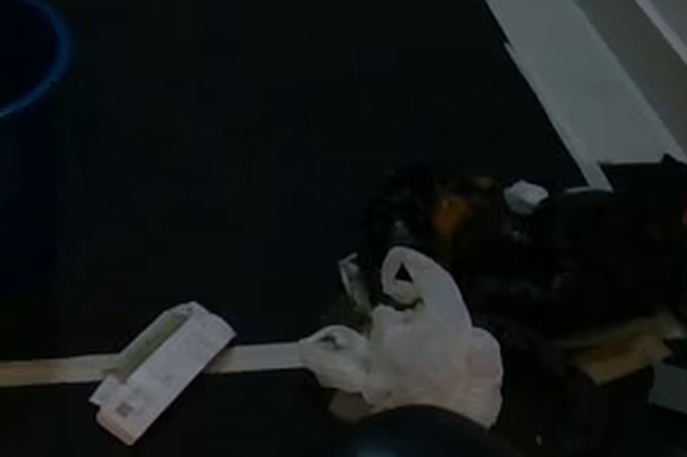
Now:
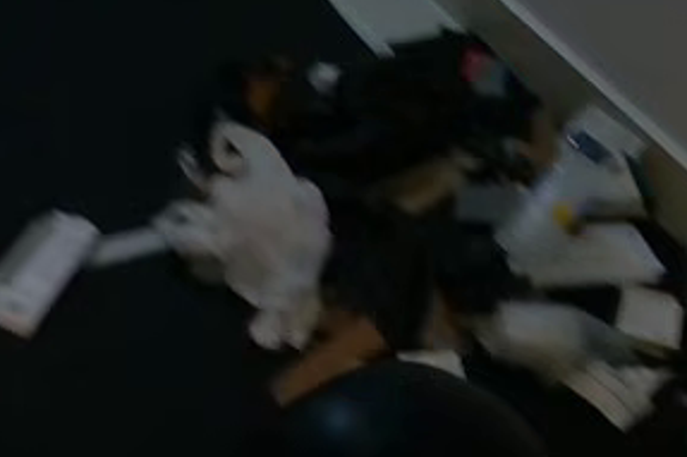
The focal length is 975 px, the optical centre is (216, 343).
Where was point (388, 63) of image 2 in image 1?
[602, 197]
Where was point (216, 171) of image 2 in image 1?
[383, 299]
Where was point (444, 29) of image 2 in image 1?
[665, 155]
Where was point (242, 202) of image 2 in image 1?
[406, 340]
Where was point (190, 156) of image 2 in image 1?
[356, 272]
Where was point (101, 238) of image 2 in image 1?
[235, 345]
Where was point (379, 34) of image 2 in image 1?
[590, 150]
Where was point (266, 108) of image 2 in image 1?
[452, 230]
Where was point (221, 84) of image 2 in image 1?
[401, 187]
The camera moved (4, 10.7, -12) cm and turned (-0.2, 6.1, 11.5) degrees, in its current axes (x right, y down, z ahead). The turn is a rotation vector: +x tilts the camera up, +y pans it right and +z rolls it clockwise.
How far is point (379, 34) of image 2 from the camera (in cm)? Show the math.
Match in image 1: (590, 150)
Lens distortion: small
Corrected for the turn = (590, 150) rotated by (0.2, -6.1, -11.5) degrees = (432, 94)
Shift in y = 94 − 34 = 60 px
Pixels from centre = 94 − 343 = -249 px
Depth = (focal length × move down − pixels from centre × move ahead) ÷ shift = (975 × 10.7 − (-249) × (-12)) ÷ 60 = (10432.5 − 2988) ÷ 60 = 7444.5 ÷ 60 = 124.1 cm
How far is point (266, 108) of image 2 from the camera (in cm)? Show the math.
Match in image 1: (452, 230)
Lens distortion: small
Corrected for the turn = (452, 230) rotated by (0.2, -6.1, -11.5) degrees = (318, 195)
Shift in y = 195 − 108 = 87 px
Pixels from centre = 195 − 343 = -148 px
Depth = (focal length × move down − pixels from centre × move ahead) ÷ shift = (975 × 10.7 − (-148) × (-12)) ÷ 87 = (10432.5 − 1776) ÷ 87 = 8656.5 ÷ 87 = 99.5 cm
